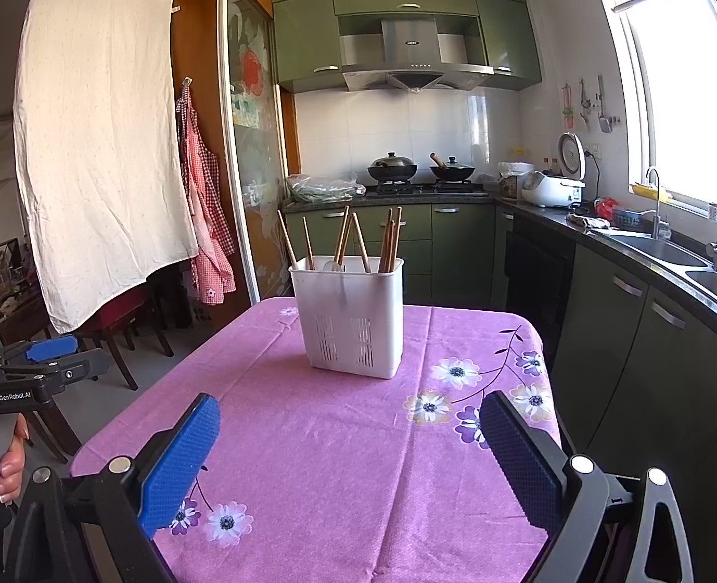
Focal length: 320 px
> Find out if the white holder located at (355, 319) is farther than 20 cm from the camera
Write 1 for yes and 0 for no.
1
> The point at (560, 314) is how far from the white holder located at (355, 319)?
approximately 101.8 cm
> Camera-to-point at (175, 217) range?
approximately 122.0 cm
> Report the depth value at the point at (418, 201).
approximately 179.0 cm
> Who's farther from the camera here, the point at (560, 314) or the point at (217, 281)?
the point at (217, 281)
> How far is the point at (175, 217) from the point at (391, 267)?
approximately 122.9 cm
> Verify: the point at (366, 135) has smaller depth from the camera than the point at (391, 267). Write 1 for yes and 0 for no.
0
